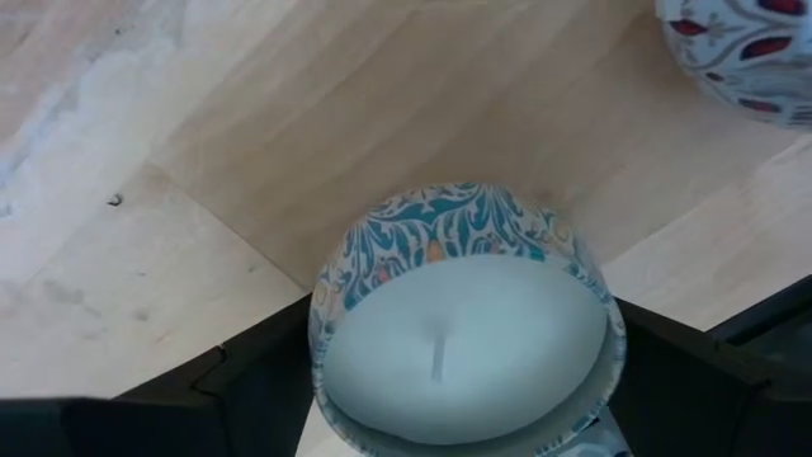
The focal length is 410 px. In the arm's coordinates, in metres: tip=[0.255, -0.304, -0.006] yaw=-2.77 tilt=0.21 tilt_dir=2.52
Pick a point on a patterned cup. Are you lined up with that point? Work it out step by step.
Patterned cup: at (440, 222)
Going straight down, the gripper lands at: (447, 304)
Gap right in the picture ~ -0.007 m
Gap up in the picture ~ 0.036 m
Picture right, in the arm's axes = (cos(yaw), sin(yaw)) = (cos(-2.77), sin(-2.77)) = (-0.932, -0.363)
Picture up, in the arm's axes = (-sin(yaw), cos(yaw)) = (0.363, -0.932)
Move = gap right * picture right + gap up * picture up = -0.007 * (-0.932, -0.363) + 0.036 * (0.363, -0.932) = (0.020, -0.031) m
New position = tip + move = (0.255, -0.304) + (0.020, -0.031) = (0.275, -0.335) m
Distance to move = sqrt(0.020**2 + (-0.031)**2) = 0.037 m
Lined up (within 0.02 m)? 0.037 >= 0.02, so no
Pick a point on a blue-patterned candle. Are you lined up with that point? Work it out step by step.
Blue-patterned candle: at (470, 340)
Going straight down, the gripper lands at: (447, 304)
Gap right in the picture ~ -0.001 m
Gap up in the picture ~ 0.011 m, after correcting for the viewing angle (in raw pixels, the point is below the landing spot)
Picture right, in the arm's axes = (cos(yaw), sin(yaw)) = (cos(-2.77), sin(-2.77)) = (-0.932, -0.363)
Picture up, in the arm's axes = (-sin(yaw), cos(yaw)) = (0.363, -0.932)
Move = gap right * picture right + gap up * picture up = -0.001 * (-0.932, -0.363) + 0.011 * (0.363, -0.932) = (0.005, -0.010) m
New position = tip + move = (0.255, -0.304) + (0.005, -0.010) = (0.260, -0.314) m
Distance to move = sqrt(0.005**2 + (-0.010)**2) = 0.011 m
Lined up (within 0.02 m)? 0.011 < 0.02, so yes
